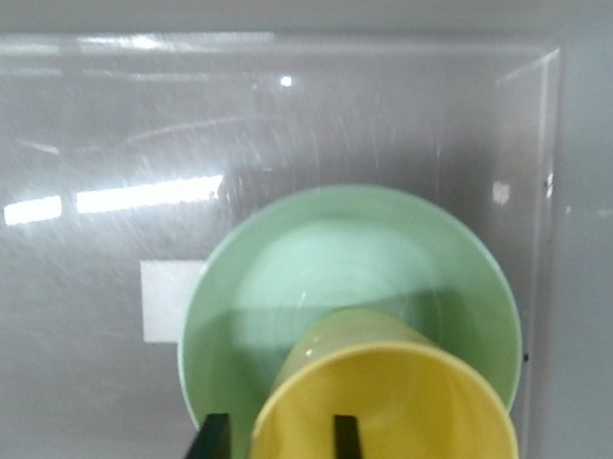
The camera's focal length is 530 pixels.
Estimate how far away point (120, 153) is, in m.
0.225
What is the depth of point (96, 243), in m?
0.231
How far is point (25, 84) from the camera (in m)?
0.221
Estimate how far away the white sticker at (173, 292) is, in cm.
24.0
